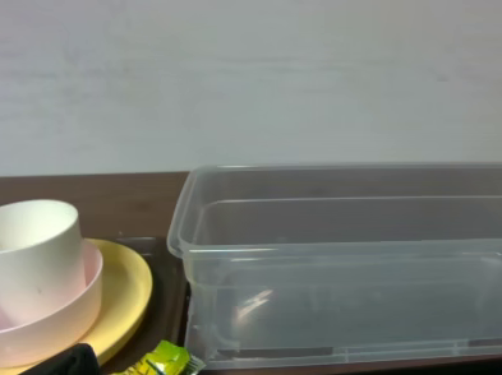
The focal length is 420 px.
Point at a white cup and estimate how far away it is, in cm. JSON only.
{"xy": [36, 285], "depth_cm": 28.9}
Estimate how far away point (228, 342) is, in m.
0.303
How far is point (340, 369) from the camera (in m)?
0.293
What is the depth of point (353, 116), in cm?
58.7
